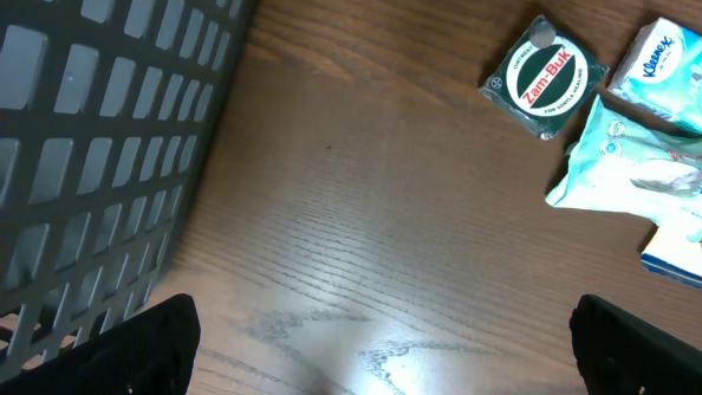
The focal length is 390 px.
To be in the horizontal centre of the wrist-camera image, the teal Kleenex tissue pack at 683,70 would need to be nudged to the left.
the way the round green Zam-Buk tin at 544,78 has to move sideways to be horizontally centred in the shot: left.
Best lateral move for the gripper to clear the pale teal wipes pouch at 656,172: left.
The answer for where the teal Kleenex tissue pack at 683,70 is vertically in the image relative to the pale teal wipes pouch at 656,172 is up.
